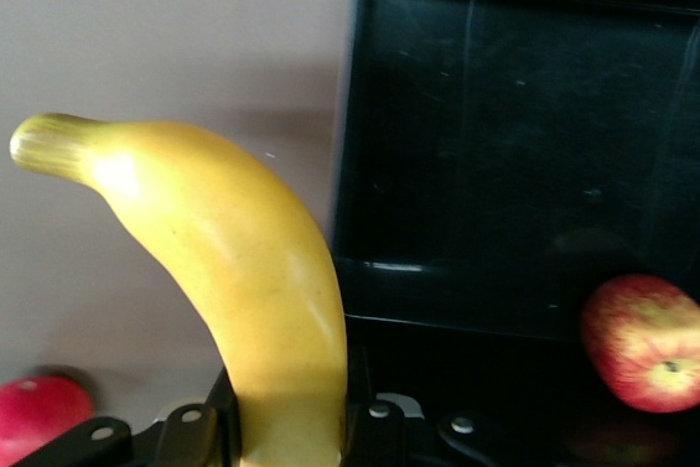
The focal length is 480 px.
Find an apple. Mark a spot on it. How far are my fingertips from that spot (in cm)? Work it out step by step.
Where the fingertips would meet: pixel (299, 375), depth ≈ 16.4 cm
Apple: pixel (652, 343), depth ≈ 26.2 cm
Ahead = object depth − fingertip depth = 26.2 − 16.4 = 9.8 cm
Right of the fingertips ≈ 18.8 cm
Down from the fingertips ≈ 2.0 cm
Distance = √(ahead² + right² + down²) = √(9.8² + 18.8² + 2.0²) = 21.3 cm
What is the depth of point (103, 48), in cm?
28.2
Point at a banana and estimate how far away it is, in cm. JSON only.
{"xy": [236, 238], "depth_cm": 11.5}
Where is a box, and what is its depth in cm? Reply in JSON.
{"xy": [530, 133], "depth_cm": 28.5}
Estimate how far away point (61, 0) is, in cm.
27.4
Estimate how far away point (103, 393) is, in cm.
37.9
